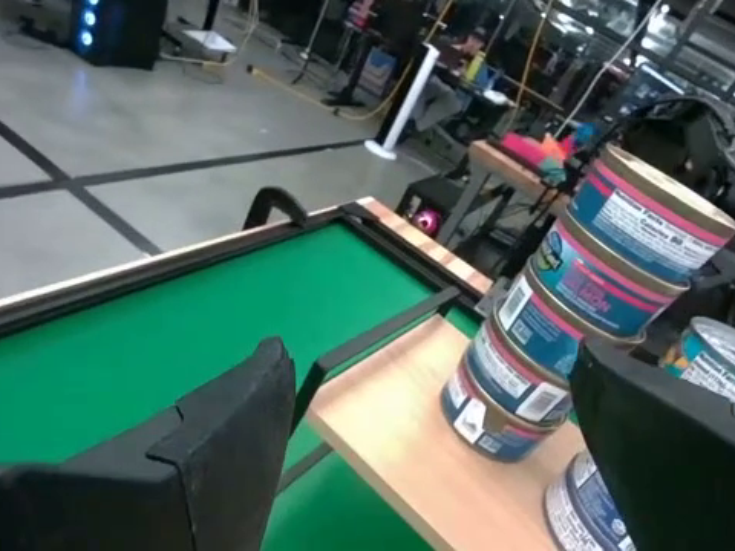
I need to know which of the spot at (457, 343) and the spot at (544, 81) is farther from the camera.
The spot at (544, 81)
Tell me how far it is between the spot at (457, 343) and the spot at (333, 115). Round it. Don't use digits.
Four hundred fifty-six centimetres
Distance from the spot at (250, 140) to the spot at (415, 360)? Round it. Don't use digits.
Three hundred twenty-five centimetres
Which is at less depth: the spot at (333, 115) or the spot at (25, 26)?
The spot at (25, 26)
